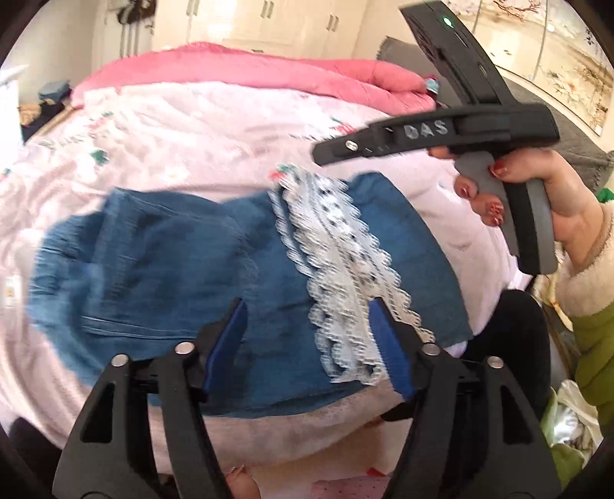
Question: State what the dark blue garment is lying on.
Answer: On the bed's floral cover.

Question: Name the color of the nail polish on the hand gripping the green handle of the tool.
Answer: The handle is gray and black, not green; the nails are red.

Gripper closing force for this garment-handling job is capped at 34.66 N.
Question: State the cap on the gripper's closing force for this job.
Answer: The closing force is capped at 34.66 N.

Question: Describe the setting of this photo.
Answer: It is a bedroom with a bed covered in a pale pink floral spread.

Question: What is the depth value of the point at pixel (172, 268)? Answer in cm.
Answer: 14.7 centimetres.

